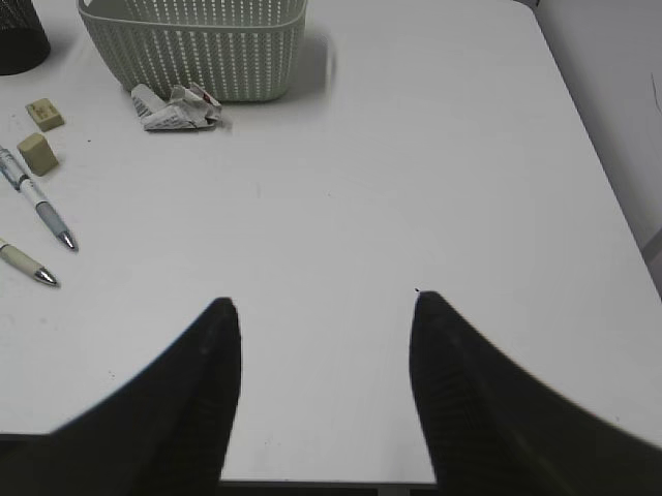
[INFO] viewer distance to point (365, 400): 33.6 cm
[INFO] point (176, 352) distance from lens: 9.1 cm
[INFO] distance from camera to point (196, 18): 58.9 cm
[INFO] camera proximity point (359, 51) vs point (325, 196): point (325, 196)
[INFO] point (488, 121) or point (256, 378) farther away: point (488, 121)
